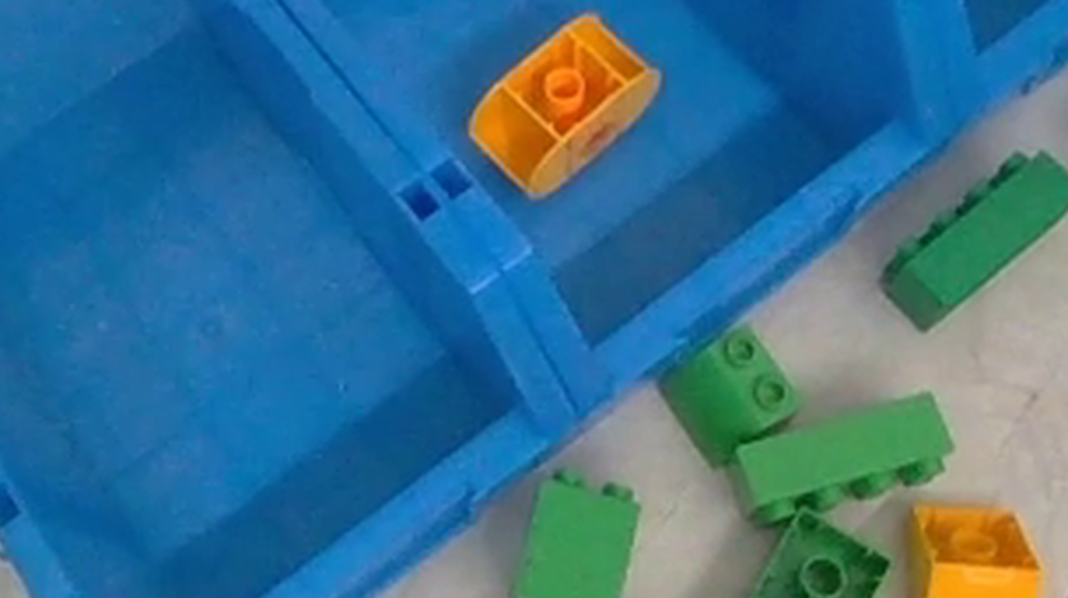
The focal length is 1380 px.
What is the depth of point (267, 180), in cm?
51.8
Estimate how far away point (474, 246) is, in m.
0.382
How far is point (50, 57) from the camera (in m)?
0.511
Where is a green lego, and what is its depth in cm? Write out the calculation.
Pixel: (1013, 208)
Edges: (896, 306), (1063, 167)
Size in pixels = √((1063 − 896)² + (306 − 167)²) = 217 px
Real size ≈ 7.0 cm
Distance from the camera = focal length × real size / size in pixels = 1380 × 7.0 / 217 = 44.5 cm
